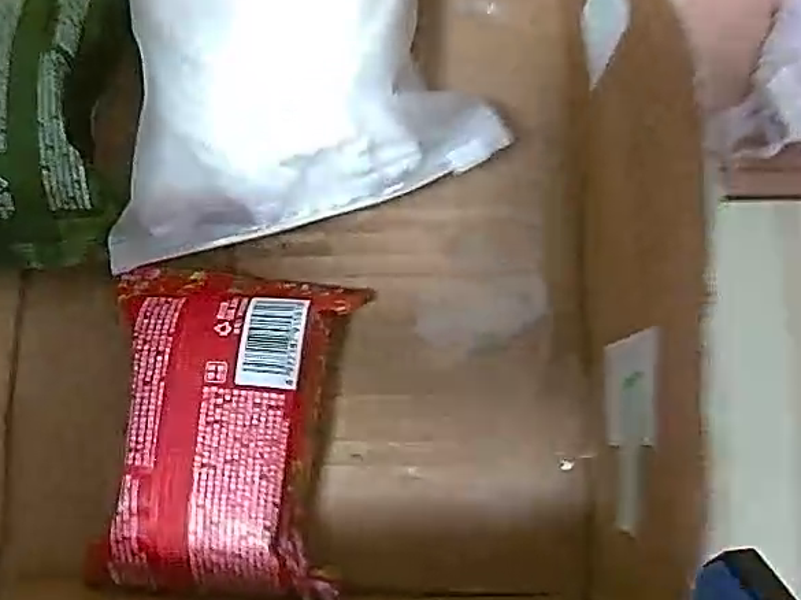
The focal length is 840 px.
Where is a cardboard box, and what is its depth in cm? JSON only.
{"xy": [662, 262], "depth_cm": 19.5}
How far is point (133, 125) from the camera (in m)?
0.293
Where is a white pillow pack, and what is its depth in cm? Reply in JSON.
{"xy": [285, 70], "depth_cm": 24.8}
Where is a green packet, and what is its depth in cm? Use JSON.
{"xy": [32, 118], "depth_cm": 26.6}
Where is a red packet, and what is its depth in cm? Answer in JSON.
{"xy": [230, 433], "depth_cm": 24.8}
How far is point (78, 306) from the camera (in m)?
0.301
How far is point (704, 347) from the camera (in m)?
0.169
